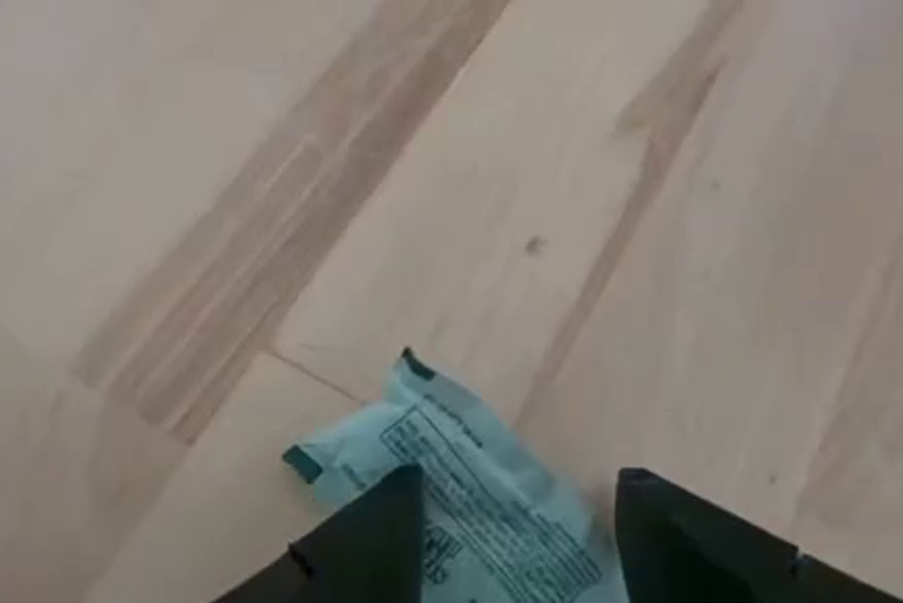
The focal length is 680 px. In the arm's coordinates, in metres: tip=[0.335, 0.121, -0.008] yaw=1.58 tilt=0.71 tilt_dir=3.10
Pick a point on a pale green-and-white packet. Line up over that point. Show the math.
Pale green-and-white packet: pixel (480, 547)
Going straight down, the gripper lands at: (516, 492)
Offset right in the picture ≈ -0.006 m
Offset up in the picture ≈ -0.008 m
Picture right, in the arm's axes = (cos(yaw), sin(yaw)) = (cos(1.58), sin(1.58)) = (-0.009, 1.000)
Picture up, in the arm's axes = (-sin(yaw), cos(yaw)) = (-1.000, -0.009)
Move = offset right * picture right + offset up * picture up = -0.006 * (-0.009, 1.000) + (-0.008) * (-1.000, -0.009) = (0.008, -0.006) m
Target = tip + move = (0.335, 0.121) + (0.008, -0.006) = (0.343, 0.115) m
Length of the move = sqrt(0.008^2 + (-0.006)^2) = 0.010 m
Lined up before moving (within 0.02 m)? 0.010 < 0.02, so yes
